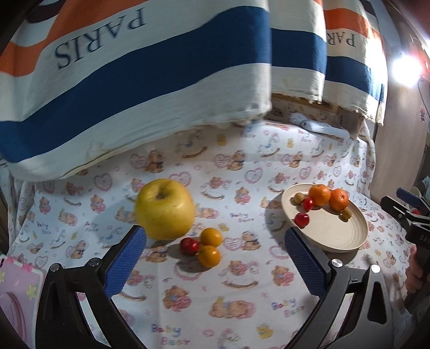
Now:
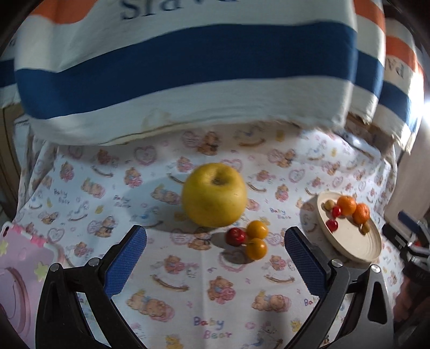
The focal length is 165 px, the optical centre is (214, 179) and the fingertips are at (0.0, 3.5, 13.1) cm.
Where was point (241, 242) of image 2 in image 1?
[195, 251]
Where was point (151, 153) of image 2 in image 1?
[107, 179]
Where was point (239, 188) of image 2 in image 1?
[179, 199]
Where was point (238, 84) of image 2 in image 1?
[154, 103]
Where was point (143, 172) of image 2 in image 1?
[104, 197]
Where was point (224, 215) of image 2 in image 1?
[171, 227]
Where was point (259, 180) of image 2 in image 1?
[213, 188]
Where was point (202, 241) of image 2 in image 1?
[159, 254]
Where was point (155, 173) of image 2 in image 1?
[114, 197]
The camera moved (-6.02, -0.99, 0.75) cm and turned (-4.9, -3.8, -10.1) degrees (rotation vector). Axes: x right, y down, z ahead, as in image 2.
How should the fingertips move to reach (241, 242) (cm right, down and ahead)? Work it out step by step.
Match in image 1: (195, 251)
Lens distortion: too large to triangulate
Depth ≈ 19.4 cm
Right of the camera ≈ 3.5 cm
Down from the camera ≈ 7.9 cm
Offset = (right, down, depth) − fingertips = (3.5, 7.9, 19.4) − (0.0, 3.5, 13.1) = (3.5, 4.4, 6.3) cm
Would the fingertips close on that exact spot? no
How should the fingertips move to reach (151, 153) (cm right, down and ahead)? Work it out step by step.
Match in image 1: (107, 179)
Lens distortion: too large to triangulate
Depth ≈ 22.8 cm
Right of the camera ≈ -9.2 cm
Down from the camera ≈ -3.8 cm
Offset = (right, down, depth) − fingertips = (-9.2, -3.8, 22.8) − (0.0, 3.5, 13.1) = (-9.2, -7.3, 9.7) cm
Would the fingertips close on that exact spot? no
